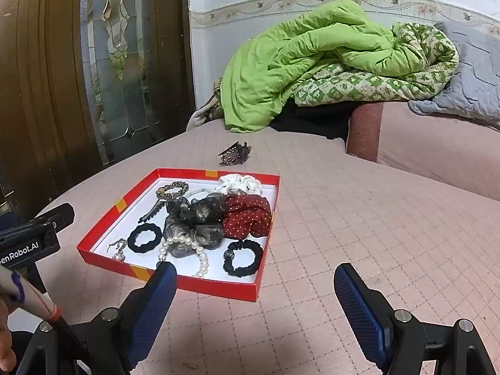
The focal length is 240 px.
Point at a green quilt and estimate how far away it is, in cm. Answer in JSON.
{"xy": [333, 39], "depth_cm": 59.9}
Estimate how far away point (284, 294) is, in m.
0.262
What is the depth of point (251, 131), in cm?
75.3
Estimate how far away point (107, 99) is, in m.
0.823
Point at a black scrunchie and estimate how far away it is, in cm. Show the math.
Location: (247, 243)
Endpoints: (224, 257), (261, 258)
Size in pixels = sqrt((261 - 224)**2 + (258 - 257)**2) = 37 px
Real size ~ 4.6 cm
Depth = focal length * real size / size in pixels = 240 * 4.6 / 37 = 29.8 cm
